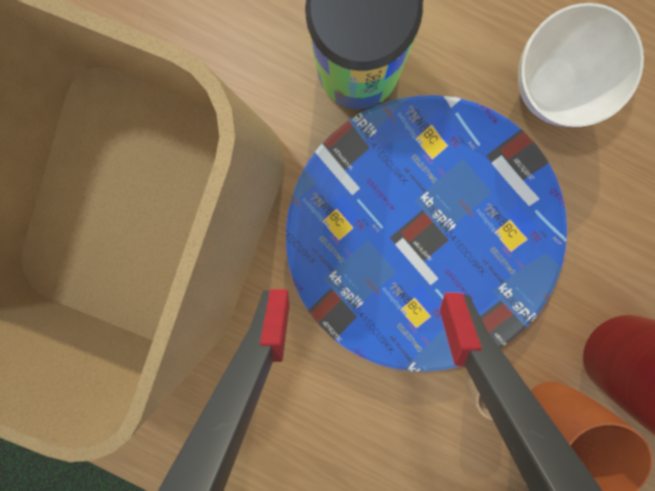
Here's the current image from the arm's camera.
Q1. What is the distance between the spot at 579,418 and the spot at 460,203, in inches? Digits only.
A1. 7.8

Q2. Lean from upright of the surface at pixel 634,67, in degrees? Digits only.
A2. 10

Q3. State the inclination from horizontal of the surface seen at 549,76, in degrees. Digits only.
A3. 0

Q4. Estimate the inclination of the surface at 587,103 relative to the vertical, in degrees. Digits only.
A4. 38

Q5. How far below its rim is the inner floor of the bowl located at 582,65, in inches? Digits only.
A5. 1.6

